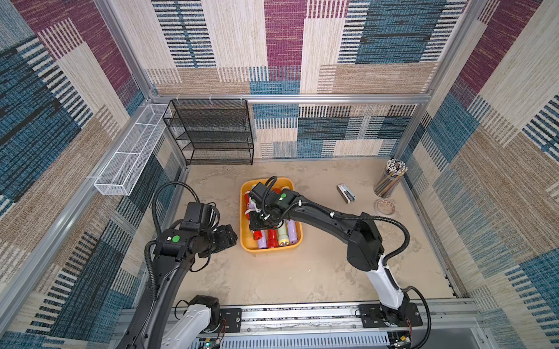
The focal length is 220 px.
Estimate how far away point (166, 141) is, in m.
1.097
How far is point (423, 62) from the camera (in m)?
0.866
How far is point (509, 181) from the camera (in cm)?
63.9
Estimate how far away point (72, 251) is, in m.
0.599
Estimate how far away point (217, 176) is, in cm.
116.7
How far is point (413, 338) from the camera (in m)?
0.717
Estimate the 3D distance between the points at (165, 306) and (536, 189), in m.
0.922
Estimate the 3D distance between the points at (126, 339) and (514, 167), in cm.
100.8
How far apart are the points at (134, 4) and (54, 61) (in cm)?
32.3
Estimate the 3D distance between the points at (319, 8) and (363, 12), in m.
0.148
